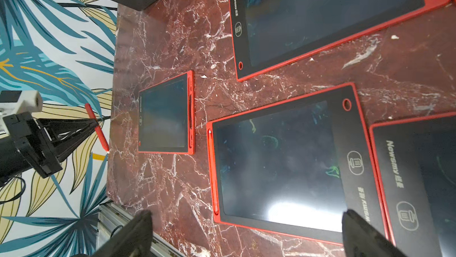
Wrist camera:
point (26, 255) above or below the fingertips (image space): below
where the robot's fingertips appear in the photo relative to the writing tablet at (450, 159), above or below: below
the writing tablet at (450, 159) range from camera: 14.4 cm
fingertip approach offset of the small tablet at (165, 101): 30.7 cm
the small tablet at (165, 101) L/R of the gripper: left
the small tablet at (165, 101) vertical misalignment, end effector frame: down by 7.8 cm
